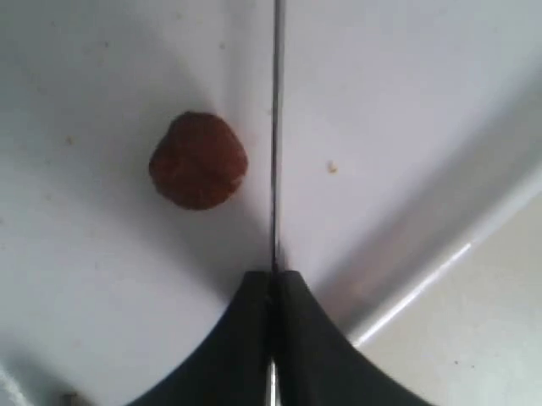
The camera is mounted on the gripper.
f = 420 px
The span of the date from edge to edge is 2 cm.
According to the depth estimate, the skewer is 11 cm from the camera.
